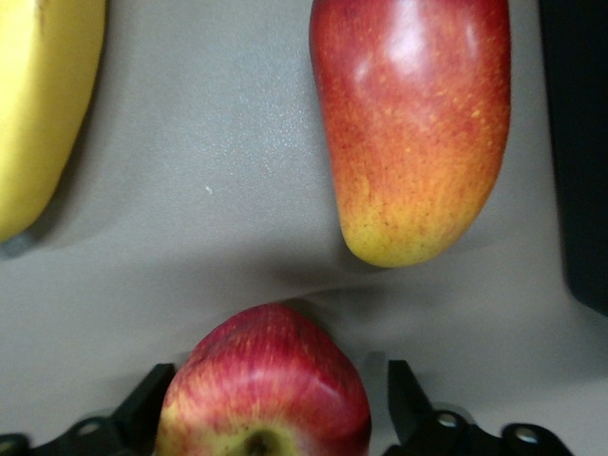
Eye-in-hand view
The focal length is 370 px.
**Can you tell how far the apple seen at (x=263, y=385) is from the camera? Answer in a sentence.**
Relative to the camera, the apple seen at (x=263, y=385) sits at a depth of 10.5 centimeters.

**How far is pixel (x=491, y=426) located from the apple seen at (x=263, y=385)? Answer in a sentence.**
The estimated distance from the apple seen at (x=263, y=385) to pixel (x=491, y=426) is 12.6 centimeters.

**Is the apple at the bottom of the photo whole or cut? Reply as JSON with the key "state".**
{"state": "whole"}

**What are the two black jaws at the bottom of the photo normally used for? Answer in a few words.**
gripping and picking up objects

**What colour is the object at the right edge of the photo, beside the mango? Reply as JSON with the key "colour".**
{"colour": "black"}

